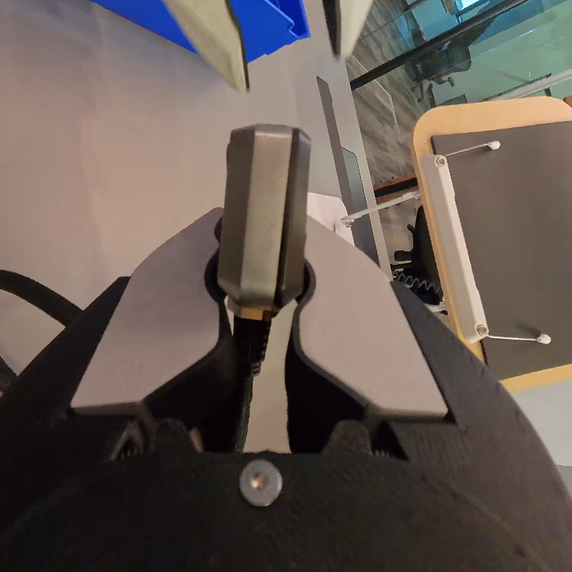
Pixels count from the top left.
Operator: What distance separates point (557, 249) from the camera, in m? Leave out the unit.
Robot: 0.440
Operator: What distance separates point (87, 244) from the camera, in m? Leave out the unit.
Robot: 0.225
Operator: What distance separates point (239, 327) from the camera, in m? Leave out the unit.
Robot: 0.098
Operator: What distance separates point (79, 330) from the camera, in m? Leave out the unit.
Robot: 0.075
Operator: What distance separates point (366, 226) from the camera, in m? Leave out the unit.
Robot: 0.681
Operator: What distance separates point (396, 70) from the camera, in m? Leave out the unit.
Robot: 4.685
